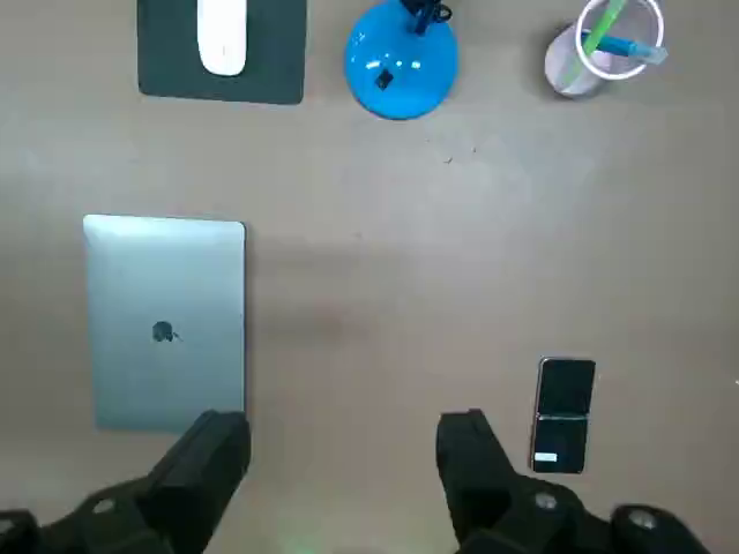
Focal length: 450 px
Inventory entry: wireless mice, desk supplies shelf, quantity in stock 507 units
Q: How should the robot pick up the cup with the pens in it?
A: Grip it gently by its sides and keep it upright so the pens don't spill out.
Q: Could you estimate how far the laptop at column 164, row 322 is from the camera (cm)?
A: 60.5
Q: Is the spot at pixel column 537, row 436 in front of the spot at pixel column 401, row 61, as seen from the camera? True or false?
A: false
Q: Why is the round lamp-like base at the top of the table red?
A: It's blue, not red.
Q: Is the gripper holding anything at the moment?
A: No, its jaws are open and nothing is held between them.
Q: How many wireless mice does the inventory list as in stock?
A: 507 units
